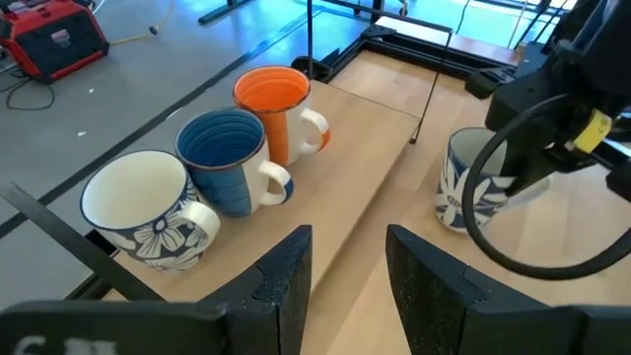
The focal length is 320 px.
the spot at pixel (528, 162) depth value (meters) ... 0.29
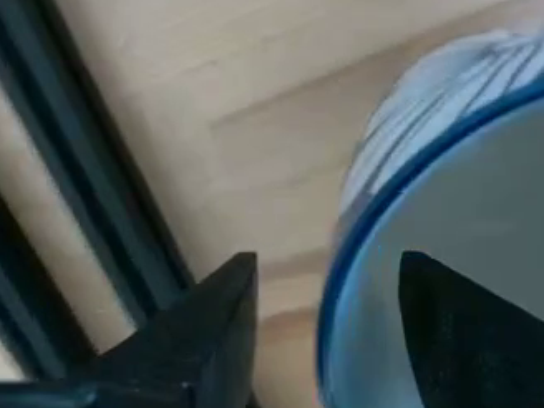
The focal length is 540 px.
the spot at pixel (156, 211) depth value (meters) ... 0.18
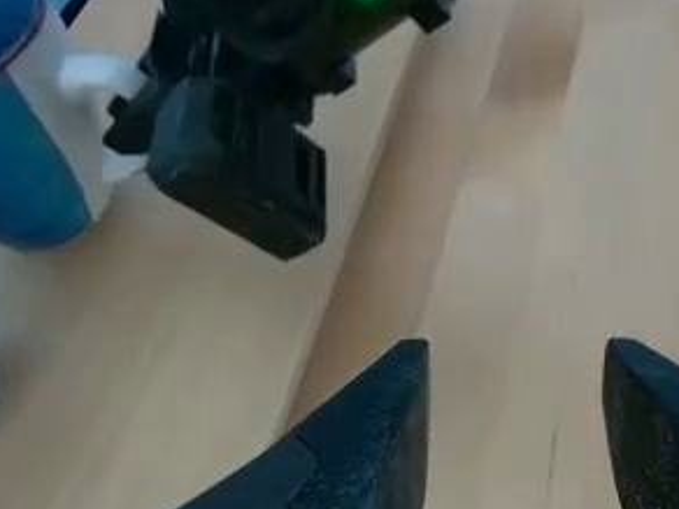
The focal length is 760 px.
the spot at pixel (352, 96) depth value (meters) ... 0.40
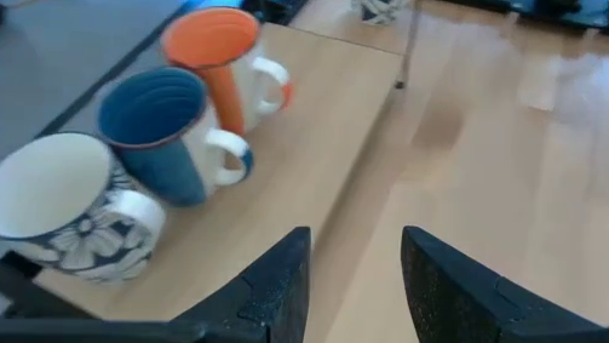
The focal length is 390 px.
the spot at pixel (87, 19) depth value (meters) ... 2.15
